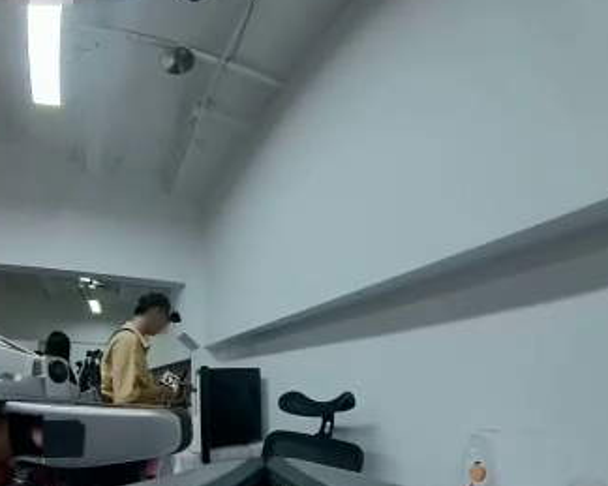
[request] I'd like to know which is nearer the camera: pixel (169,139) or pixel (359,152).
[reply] Pixel (359,152)
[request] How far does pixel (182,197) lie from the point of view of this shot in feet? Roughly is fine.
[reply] 10 ft
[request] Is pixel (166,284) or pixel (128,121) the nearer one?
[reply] Pixel (128,121)
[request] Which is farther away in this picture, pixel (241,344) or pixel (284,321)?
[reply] Pixel (241,344)
